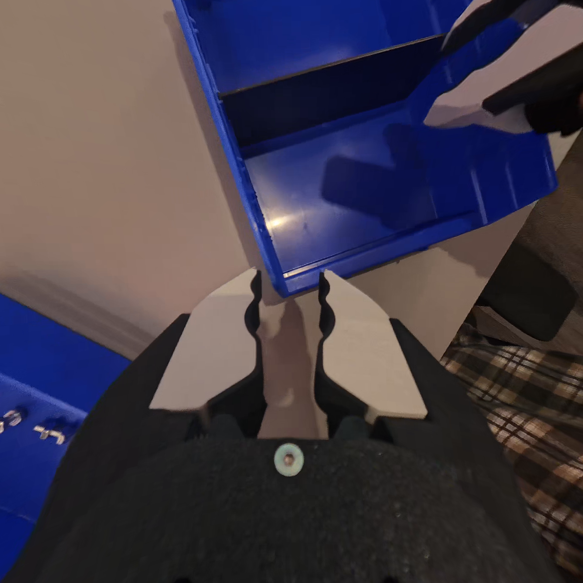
Based on this photo, what's the distance between the surface at [202, 291] and the divided blue bin located at [315, 195] in cm? Format: JSON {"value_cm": 15.3}
Can you tell how far the divided blue bin located at [315, 195] is from the camera in cm? Format: JSON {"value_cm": 25.4}
Give an estimate of the distance between the surface at [83, 2] and the surface at [185, 159]. Give it in cm. Format: JSON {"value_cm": 15.6}
is the surface at [425, 299] behind the surface at [185, 159] depth-wise
Format: JSON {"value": true}
Between the surface at [552, 72] and the surface at [44, 68], what's closest to the camera? Format: JSON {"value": "surface at [552, 72]"}
need distance the surface at [44, 68] to the surface at [552, 72]
Give it in cm. Format: JSON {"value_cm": 37.2}
Find the real distance, not the image one, between the surface at [378, 236] and the surface at [425, 299]. Give it in cm. Format: JSON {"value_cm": 9.2}
Camera-to-surface at [83, 2] range in cm? Format: JSON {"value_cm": 22.1}
